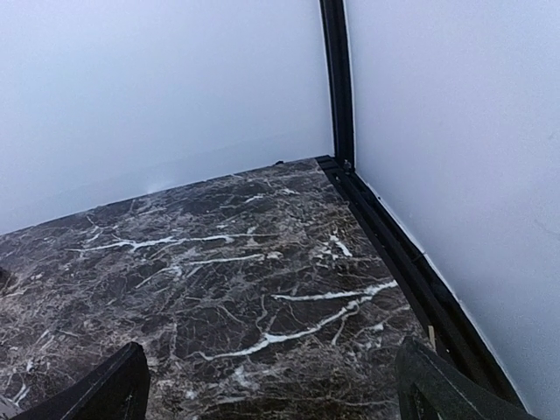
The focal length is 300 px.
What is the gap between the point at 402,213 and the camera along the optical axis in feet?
1.264

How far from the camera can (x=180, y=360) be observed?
0.225 meters

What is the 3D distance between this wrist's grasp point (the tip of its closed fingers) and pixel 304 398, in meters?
0.126

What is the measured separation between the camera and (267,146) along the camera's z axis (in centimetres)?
52.0

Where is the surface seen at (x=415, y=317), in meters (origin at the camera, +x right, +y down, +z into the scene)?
(0.121, 0.090, 0.224)

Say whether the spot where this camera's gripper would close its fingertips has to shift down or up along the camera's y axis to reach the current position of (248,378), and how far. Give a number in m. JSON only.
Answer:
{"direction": "down", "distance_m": 0.077}

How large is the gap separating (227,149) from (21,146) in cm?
41.3

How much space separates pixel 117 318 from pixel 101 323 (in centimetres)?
2.1

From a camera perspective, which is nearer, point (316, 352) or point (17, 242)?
point (316, 352)

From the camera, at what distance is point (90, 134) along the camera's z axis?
449 millimetres

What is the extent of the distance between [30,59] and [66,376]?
49.6 centimetres

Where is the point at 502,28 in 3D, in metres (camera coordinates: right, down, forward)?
(0.164, -0.130, 0.141)

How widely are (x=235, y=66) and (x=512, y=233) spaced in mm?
433

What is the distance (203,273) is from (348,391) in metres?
0.263

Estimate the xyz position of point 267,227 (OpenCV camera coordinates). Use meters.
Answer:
(-0.006, 0.021, 0.361)

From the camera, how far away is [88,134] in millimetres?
448

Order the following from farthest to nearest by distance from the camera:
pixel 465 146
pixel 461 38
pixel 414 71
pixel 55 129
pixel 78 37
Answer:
pixel 55 129 > pixel 78 37 > pixel 414 71 > pixel 465 146 > pixel 461 38

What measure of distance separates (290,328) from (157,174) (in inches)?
15.27

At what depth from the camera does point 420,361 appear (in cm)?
7.4

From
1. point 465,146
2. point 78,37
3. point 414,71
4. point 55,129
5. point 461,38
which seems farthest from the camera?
point 55,129

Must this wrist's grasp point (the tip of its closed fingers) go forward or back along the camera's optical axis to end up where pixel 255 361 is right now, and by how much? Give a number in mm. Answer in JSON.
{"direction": "forward", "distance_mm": 124}

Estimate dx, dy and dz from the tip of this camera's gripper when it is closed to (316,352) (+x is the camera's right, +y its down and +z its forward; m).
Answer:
(0.034, 0.059, 0.123)

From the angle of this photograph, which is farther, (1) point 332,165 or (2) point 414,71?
(1) point 332,165

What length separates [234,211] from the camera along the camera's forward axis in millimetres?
402

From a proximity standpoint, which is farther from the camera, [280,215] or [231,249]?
[280,215]

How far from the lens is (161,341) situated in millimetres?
242

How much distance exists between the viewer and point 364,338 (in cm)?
21.9
